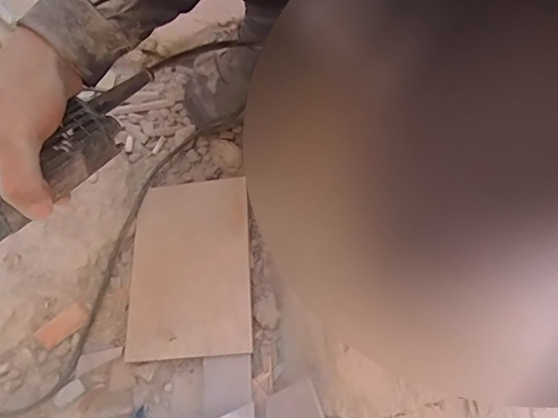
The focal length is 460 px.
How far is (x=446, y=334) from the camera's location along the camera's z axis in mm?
490

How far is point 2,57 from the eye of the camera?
287 mm

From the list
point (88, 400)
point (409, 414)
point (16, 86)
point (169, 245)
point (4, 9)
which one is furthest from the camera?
point (4, 9)

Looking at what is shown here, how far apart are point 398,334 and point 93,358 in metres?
0.338

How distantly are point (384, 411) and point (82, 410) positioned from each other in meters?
0.323

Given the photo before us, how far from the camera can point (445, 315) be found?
0.497m

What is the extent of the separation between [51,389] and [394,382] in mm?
370

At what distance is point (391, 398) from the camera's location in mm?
465

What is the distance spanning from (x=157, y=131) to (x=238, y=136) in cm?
11.7

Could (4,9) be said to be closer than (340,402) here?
No

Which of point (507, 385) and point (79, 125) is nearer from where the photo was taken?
point (79, 125)

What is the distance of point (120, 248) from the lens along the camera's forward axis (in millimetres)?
582

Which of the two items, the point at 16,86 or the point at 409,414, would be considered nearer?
the point at 16,86

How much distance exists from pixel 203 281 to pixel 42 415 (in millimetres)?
220

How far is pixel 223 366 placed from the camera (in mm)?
515

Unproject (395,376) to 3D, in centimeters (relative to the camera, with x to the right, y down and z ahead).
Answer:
(11.9, 17.1, 47.5)

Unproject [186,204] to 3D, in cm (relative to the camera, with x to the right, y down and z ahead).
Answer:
(-12.1, -0.6, 60.7)

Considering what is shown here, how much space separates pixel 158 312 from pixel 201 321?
53 millimetres

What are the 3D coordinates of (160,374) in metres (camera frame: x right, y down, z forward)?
(-0.134, 0.187, 0.524)

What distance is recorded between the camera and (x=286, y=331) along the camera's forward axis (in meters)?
0.544

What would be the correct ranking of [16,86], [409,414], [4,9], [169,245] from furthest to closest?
[4,9], [169,245], [409,414], [16,86]

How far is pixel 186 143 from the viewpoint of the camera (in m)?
0.661

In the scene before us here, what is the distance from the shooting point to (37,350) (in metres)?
0.521
